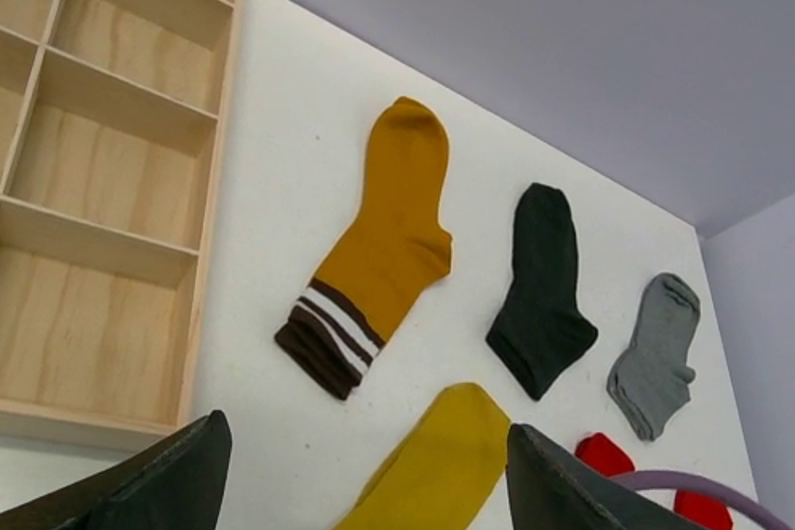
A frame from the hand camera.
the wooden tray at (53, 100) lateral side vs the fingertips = left
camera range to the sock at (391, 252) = 52.3 cm
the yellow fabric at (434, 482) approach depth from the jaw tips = 14.8 cm
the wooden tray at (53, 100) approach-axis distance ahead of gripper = 29.6 cm
